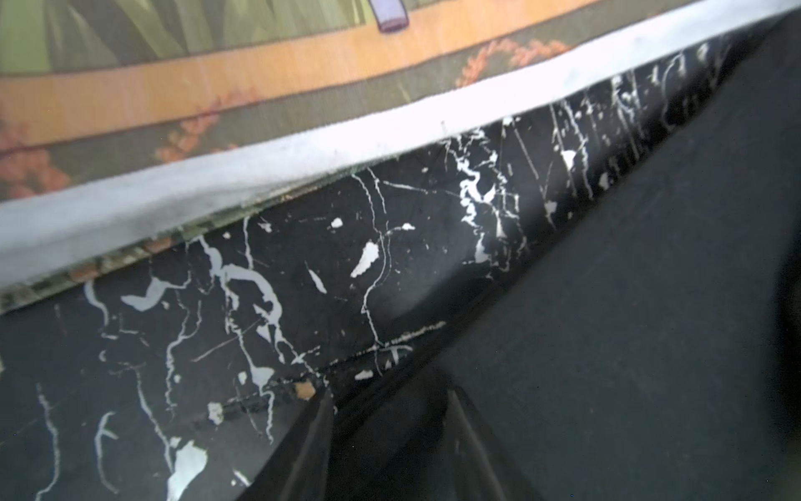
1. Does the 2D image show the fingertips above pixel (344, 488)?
Yes.
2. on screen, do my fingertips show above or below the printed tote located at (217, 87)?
Below.
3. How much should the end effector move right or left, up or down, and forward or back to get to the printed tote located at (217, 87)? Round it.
Left 0.05 metres / up 0.09 metres / forward 0.04 metres.
